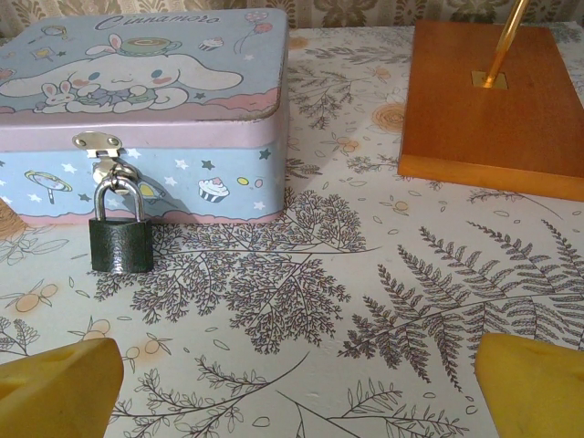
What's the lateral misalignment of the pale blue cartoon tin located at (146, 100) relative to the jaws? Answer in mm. Approximately 72 millimetres left.
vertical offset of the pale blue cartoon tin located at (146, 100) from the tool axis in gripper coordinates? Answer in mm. You'd move 51 millimetres up.
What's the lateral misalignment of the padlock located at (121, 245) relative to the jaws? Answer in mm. Approximately 90 millimetres left.
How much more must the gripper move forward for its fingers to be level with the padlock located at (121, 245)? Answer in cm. About 9.2 centimetres, forward only.
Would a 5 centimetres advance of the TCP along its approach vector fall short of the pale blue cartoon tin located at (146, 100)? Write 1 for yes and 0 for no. 1
